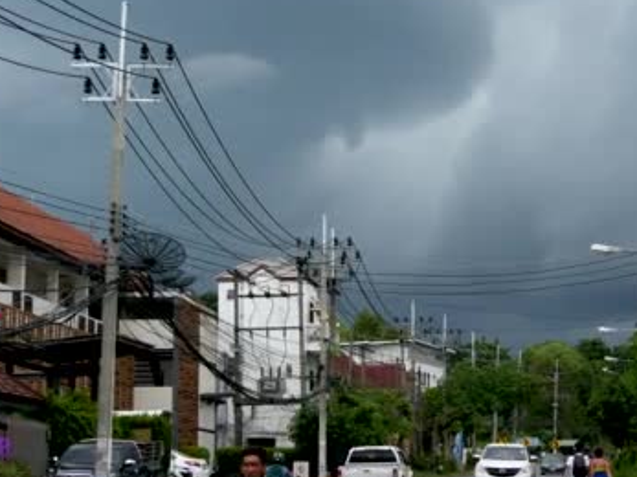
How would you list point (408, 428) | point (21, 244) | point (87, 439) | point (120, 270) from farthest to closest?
1. point (408, 428)
2. point (21, 244)
3. point (87, 439)
4. point (120, 270)

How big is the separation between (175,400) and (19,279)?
41.1ft

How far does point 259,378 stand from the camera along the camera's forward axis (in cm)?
7950

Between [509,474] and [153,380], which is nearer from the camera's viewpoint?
[509,474]

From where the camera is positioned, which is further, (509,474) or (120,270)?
(509,474)

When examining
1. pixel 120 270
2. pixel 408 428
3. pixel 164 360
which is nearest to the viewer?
pixel 120 270

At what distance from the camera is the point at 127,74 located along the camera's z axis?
34.7 meters

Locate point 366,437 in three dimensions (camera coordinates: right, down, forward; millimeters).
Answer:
(2242, 9368, 65389)

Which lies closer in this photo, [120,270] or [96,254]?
[120,270]

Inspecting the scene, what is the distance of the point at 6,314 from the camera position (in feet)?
152

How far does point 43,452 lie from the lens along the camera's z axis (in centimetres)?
3704

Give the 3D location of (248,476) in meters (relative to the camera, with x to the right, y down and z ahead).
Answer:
(-0.52, 1.77, 10.37)

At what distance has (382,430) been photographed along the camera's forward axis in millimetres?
66916

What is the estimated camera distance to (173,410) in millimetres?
62696

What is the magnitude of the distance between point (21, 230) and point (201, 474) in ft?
43.0

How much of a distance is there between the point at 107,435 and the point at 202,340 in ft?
124

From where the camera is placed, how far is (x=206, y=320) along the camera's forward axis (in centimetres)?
7129

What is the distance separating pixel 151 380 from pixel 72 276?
10.1 m

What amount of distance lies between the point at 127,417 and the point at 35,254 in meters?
7.36

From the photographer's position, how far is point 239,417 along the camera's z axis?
67.7 metres

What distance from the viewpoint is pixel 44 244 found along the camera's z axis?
2089 inches

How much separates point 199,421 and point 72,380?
18324mm

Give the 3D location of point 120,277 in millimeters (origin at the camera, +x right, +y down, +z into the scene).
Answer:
(-4674, 934, 33150)
